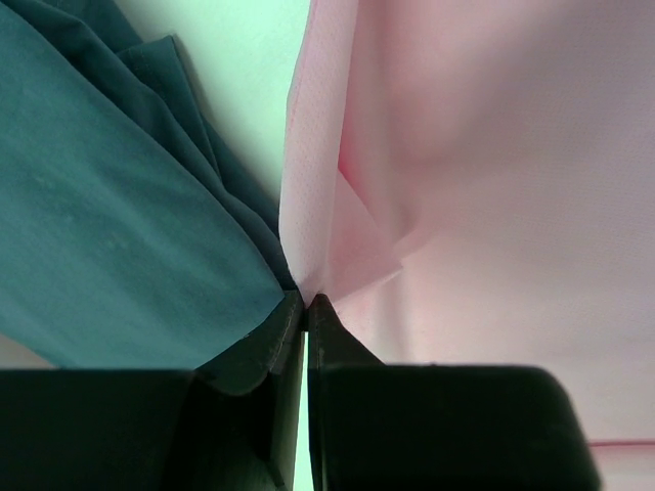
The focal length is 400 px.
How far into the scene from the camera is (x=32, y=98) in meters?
0.160

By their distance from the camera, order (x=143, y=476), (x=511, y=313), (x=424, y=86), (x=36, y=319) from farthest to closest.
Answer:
(x=36, y=319)
(x=511, y=313)
(x=424, y=86)
(x=143, y=476)

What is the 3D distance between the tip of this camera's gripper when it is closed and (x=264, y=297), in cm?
4.5

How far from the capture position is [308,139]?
13.2cm

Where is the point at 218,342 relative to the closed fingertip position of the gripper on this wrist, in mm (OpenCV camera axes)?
(-46, 27, 46)

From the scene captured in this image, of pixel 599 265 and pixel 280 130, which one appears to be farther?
pixel 280 130

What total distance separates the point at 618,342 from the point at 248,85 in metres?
0.202

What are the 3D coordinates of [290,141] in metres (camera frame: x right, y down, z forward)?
(-0.011, -0.036, 0.131)

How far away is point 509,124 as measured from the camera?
145 millimetres

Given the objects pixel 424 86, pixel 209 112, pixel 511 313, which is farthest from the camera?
pixel 209 112

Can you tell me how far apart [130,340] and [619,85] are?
0.806ft

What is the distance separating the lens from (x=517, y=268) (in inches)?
6.84

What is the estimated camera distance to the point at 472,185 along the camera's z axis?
0.164 meters

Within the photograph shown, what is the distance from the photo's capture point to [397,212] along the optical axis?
187 mm

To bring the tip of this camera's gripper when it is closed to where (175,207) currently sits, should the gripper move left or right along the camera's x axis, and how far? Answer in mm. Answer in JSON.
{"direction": "left", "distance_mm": 60}

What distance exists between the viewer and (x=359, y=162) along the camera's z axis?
18.3 cm

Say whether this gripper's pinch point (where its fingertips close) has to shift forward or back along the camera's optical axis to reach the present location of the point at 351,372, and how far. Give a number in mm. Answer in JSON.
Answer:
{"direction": "back", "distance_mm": 116}

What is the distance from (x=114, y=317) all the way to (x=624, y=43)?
0.805 feet

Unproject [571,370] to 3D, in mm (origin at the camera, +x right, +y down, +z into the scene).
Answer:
(117, 56, 187)

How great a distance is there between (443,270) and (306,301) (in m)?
0.088

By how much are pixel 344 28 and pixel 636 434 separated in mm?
223

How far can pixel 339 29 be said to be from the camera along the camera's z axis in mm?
136

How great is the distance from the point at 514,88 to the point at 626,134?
39 millimetres

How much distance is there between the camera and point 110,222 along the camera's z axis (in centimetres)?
18.3

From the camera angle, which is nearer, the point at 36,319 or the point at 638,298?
the point at 638,298

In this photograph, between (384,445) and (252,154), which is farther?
(252,154)

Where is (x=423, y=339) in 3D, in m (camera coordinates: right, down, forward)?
(0.055, 0.048, 0.220)
